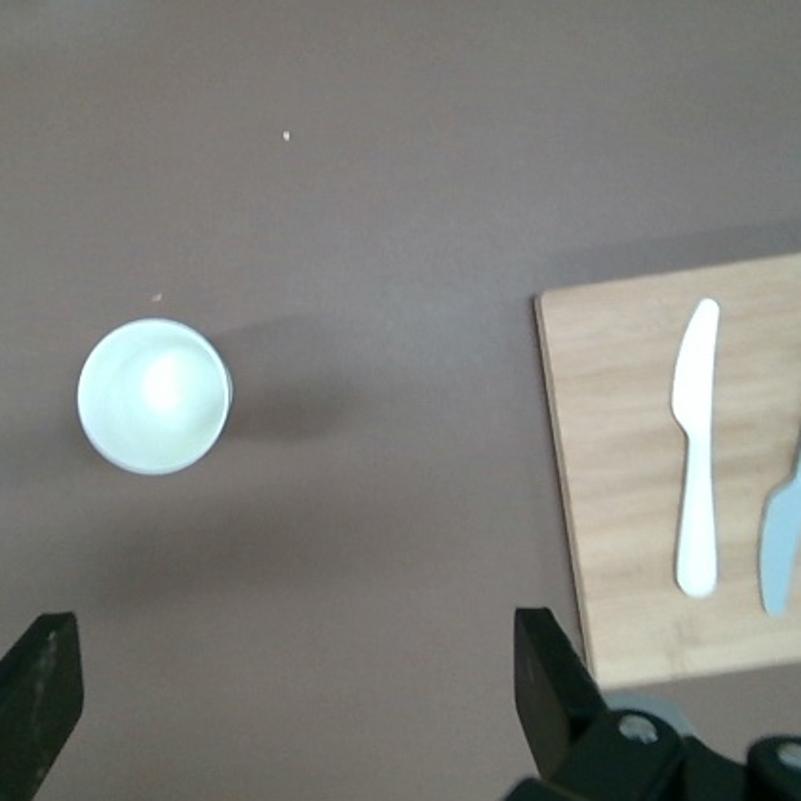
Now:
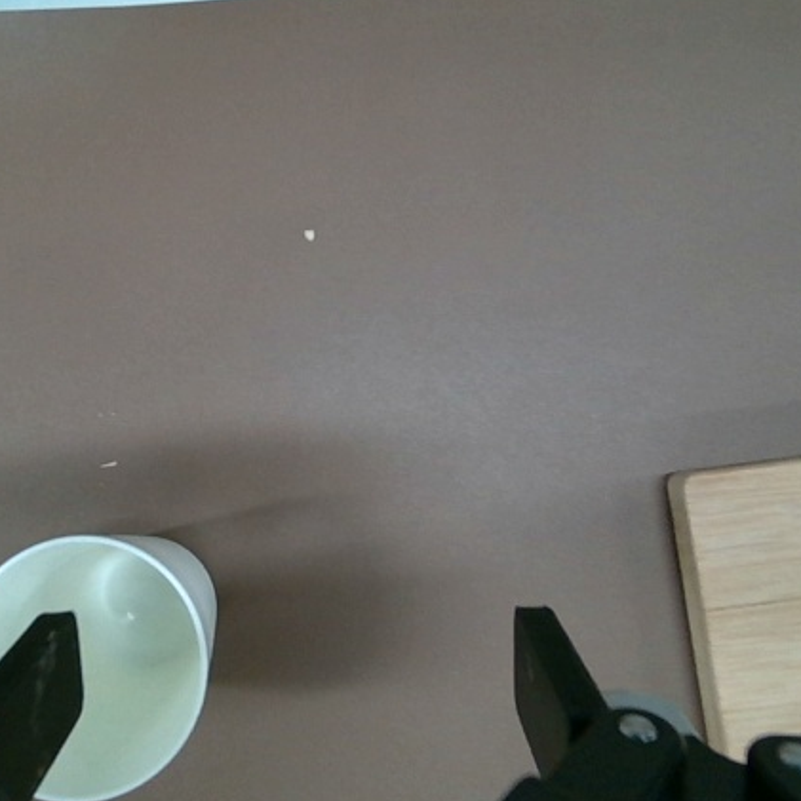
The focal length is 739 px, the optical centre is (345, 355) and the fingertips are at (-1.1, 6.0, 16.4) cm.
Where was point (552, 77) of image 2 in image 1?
[460, 13]
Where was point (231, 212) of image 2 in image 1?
[231, 121]
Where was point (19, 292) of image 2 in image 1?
[87, 182]
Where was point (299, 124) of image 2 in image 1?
[277, 55]
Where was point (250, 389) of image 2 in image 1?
[249, 243]
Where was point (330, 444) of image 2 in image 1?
[305, 279]
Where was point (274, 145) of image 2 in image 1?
[260, 71]
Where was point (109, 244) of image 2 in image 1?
[147, 147]
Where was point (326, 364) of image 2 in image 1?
[301, 225]
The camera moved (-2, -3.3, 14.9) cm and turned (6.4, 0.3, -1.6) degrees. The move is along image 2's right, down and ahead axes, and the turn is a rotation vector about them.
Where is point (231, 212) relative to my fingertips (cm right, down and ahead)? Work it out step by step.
In image 1: (231, 121)
Lens distortion: small
Without the rotation = (231, 121) rotated by (-6.4, -0.3, 1.6) degrees = (236, 206)
Parallax in y = 206 - 212 = -6 px, too small to triangulate
Depth by eye ≈ 31.7 cm
Right of the camera = (x - centre x) × depth / focal length = (231 - 345) × 31.7 / 739 = -4.9 cm
Down from the camera = (y - centre y) × depth / focal length = (212 - 355) × 31.7 / 739 = -6.1 cm
From the fingertips = (right, down, depth) - fingertips = (-4.9, -6.1, 31.7) - (-1.1, 6.0, 16.4) = (-3.8, -12.1, 15.3) cm
Between the fingers? no
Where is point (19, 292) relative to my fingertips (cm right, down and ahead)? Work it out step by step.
In image 1: (87, 182)
Lens distortion: small
Without the rotation = (87, 182) rotated by (-6.4, -0.3, 1.6) degrees = (92, 260)
Parallax in x = 92 - 19 = 73 px
Pixels from centre = 92 - 345 = -253 px
Depth = (focal length × move right - pixels from centre × move ahead) / parallax = (739 × (-2) - (-253) × 14.9) / 73 = (-1478 - (-3769.7)) / 73 = 2291.7 / 73 = 31.4 cm
Right of the camera = (x - centre x) × depth / focal length = (19 - 345) × 31.4 / 739 = -13.9 cm
Down from the camera = (y - centre y) × depth / focal length = (292 - 355) × 31.4 / 739 = -2.7 cm
From the fingertips = (right, down, depth) - fingertips = (-13.9, -2.7, 31.4) - (-1.1, 6.0, 16.4) = (-12.8, -8.7, 15.0) cm
Between the fingers? no
